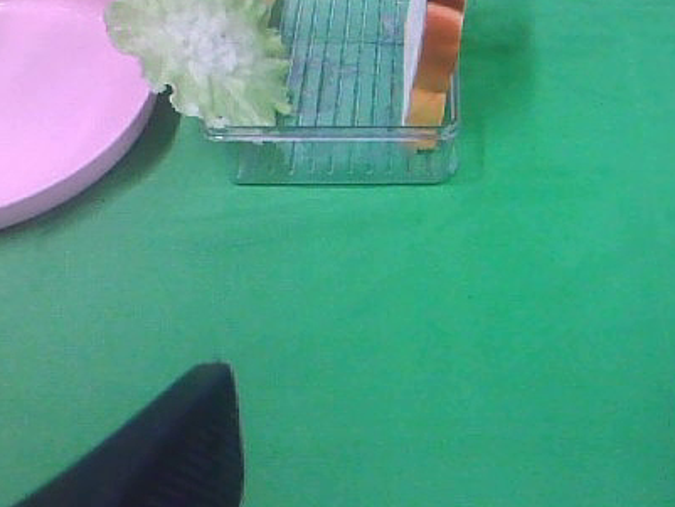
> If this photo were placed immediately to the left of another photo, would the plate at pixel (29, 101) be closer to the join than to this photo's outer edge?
no
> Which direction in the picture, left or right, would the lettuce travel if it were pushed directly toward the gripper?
right
